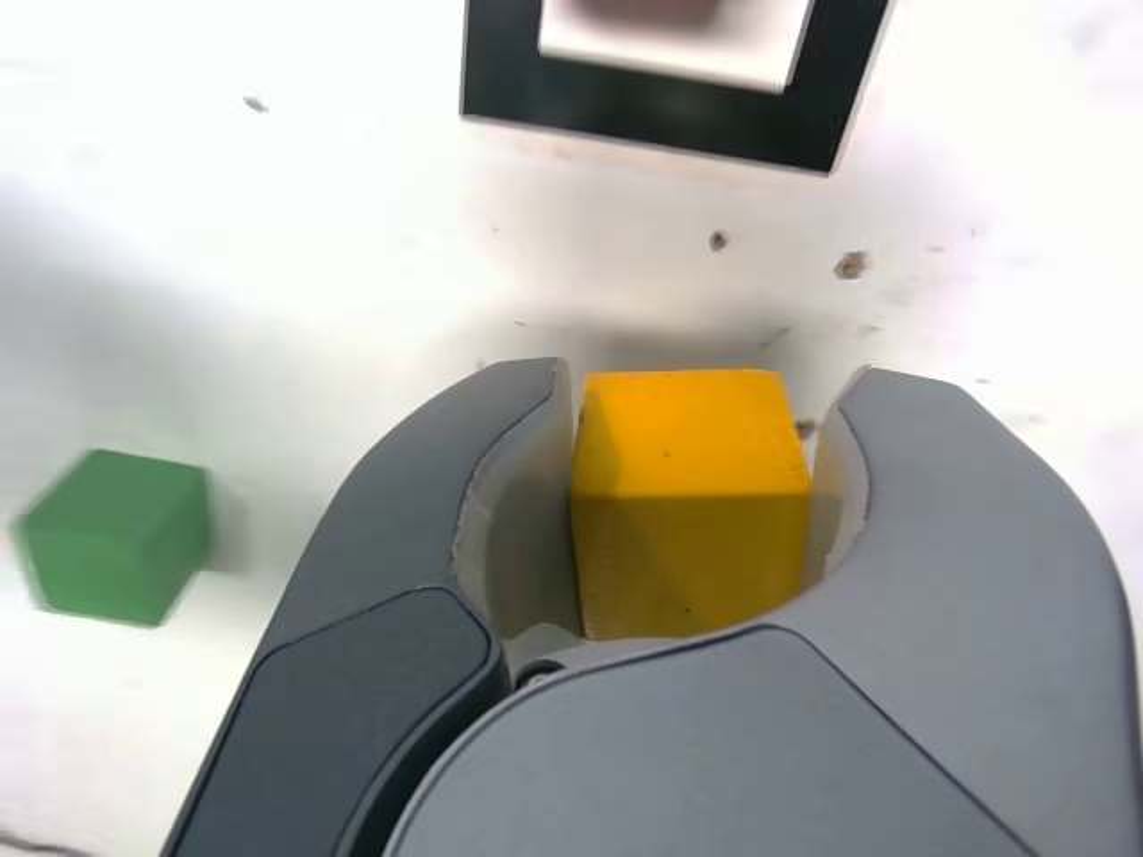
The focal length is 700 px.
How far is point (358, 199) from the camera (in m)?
0.190
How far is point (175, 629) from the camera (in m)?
0.294
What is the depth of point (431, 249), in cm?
19.7
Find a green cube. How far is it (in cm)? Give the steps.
Pixel: (116, 536)
Endpoints: (100, 617), (126, 453)
Apparent span = sqrt((126 - 100)^2 + (617 - 453)^2) = 166 px
Actual span ≈ 5.5 cm
Depth = focal length * actual span / apparent span = 700 * 5.5 / 166 = 23.2 cm
